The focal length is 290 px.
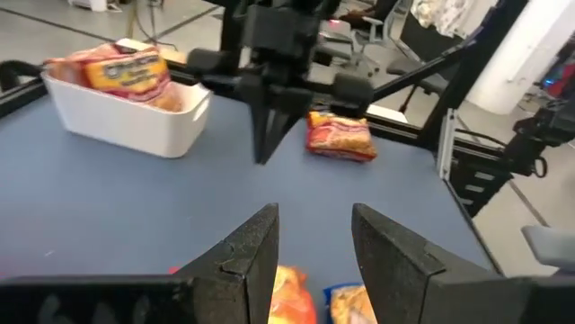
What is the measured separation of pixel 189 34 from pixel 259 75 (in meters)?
3.470

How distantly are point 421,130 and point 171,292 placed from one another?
0.707 meters

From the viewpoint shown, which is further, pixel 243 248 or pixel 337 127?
pixel 337 127

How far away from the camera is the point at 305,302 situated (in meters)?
0.265

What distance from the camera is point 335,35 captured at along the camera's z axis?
109.1 centimetres

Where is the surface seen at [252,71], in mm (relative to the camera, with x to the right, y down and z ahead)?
(-36, -91, 284)

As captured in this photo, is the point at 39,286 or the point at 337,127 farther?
the point at 337,127

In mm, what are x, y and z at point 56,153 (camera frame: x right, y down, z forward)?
(-306, -15, 377)

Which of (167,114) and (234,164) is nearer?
(167,114)

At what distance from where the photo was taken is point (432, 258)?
65 mm

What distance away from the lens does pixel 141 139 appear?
0.403 m

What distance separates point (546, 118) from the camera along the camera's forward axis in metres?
0.636

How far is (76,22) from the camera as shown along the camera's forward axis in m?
2.843

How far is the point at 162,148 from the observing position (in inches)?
16.11

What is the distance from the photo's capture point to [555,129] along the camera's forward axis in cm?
63.0

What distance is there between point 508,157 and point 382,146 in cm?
31.5

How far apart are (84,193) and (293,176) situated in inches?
10.93

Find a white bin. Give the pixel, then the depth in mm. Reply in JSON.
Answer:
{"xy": [126, 121], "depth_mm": 386}
